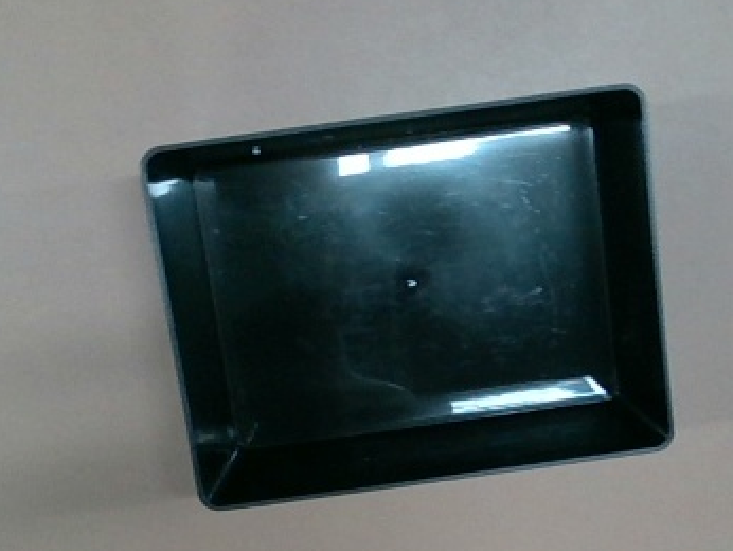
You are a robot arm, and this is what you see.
Is point (253, 145) located more distant from the camera compared to point (1, 418)? Return a boolean.
False
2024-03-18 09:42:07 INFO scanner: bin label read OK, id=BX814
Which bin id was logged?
BX814
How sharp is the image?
It is a little soft and grainy, with bright glare reflecting off the shiny surface.
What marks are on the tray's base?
Light scratches and scuffs
Estimate depth: point (151, 185).
53.0 cm
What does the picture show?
An empty black plastic tray with rounded corners sits on a plain beige-grey surface, seen from above.
